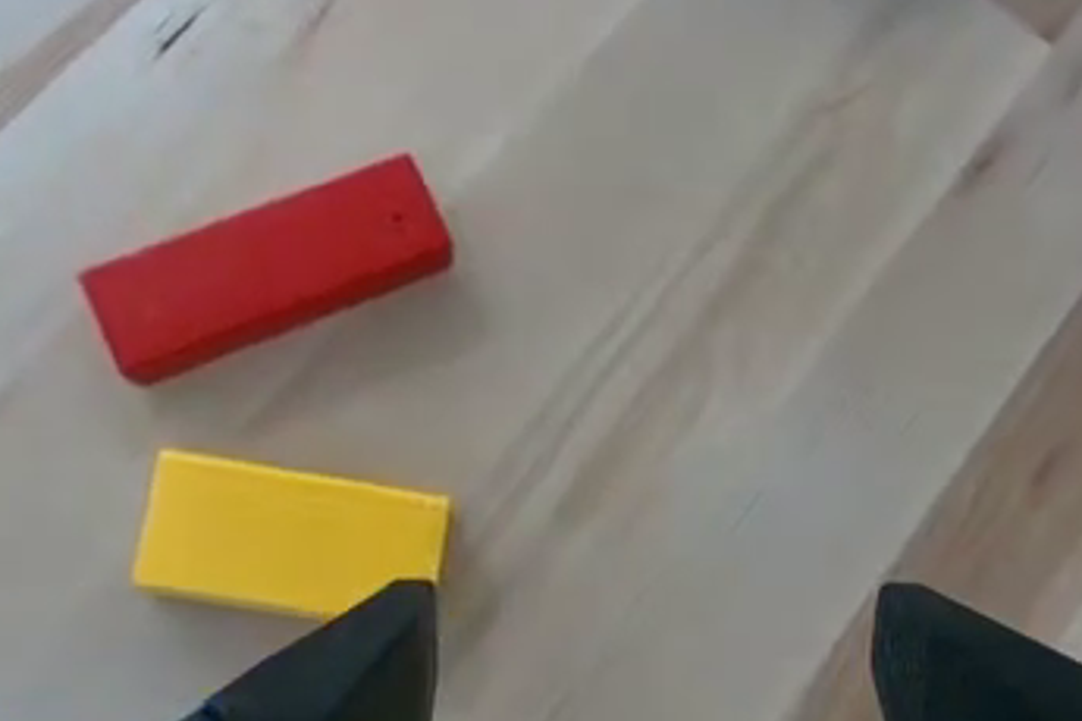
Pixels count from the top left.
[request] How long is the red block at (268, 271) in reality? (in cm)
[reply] Maybe 7.6 cm.
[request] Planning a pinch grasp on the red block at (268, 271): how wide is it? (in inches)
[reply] Looks like 1.1 in.
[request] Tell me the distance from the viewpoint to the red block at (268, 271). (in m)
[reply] The camera is 0.218 m from the red block at (268, 271).
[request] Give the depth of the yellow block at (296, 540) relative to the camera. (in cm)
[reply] Maybe 21.0 cm.
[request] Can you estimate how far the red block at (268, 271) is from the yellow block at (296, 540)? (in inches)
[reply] I get 2.3 in.
